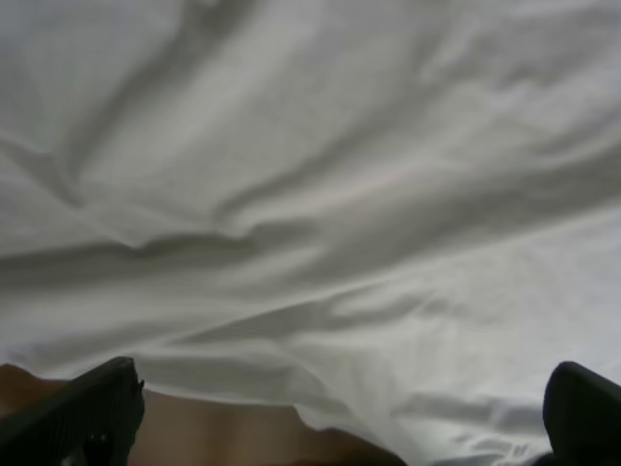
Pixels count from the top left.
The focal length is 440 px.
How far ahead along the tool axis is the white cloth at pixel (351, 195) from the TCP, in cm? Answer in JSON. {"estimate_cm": 13.8}
